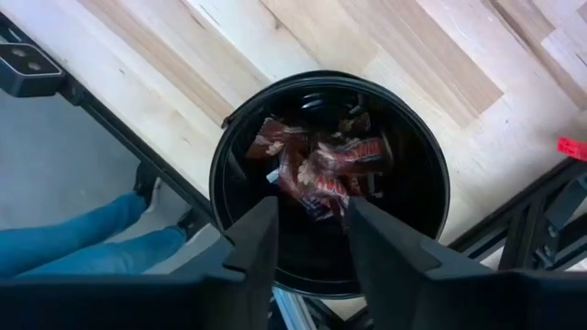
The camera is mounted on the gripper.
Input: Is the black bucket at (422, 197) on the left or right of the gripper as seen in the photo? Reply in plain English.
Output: For alignment with the black bucket at (422, 197), the direction of travel is right.
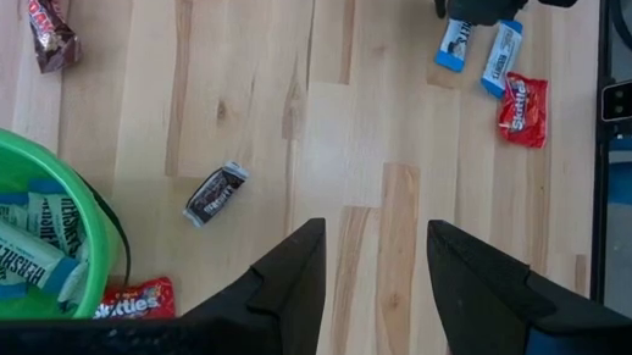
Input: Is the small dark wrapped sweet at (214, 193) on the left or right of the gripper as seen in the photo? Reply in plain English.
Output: For alignment with the small dark wrapped sweet at (214, 193), the direction of travel is left.
